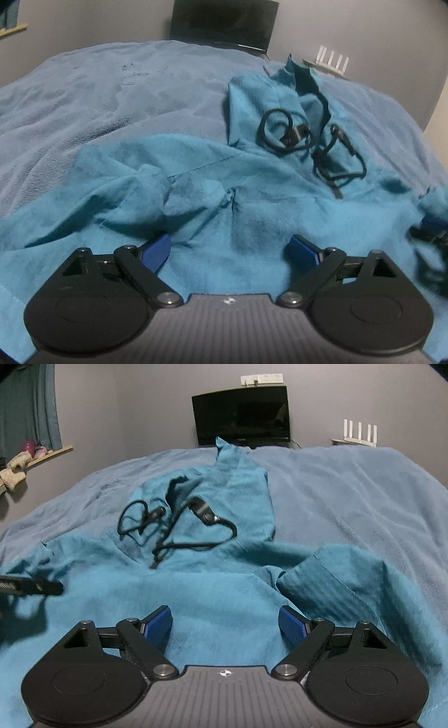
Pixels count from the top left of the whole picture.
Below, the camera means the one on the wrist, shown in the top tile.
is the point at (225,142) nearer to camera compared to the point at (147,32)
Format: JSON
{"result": true}
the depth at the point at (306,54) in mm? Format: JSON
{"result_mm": 1370}
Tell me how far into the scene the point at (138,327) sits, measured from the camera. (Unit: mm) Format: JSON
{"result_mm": 44}
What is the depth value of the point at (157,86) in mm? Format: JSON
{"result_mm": 359}
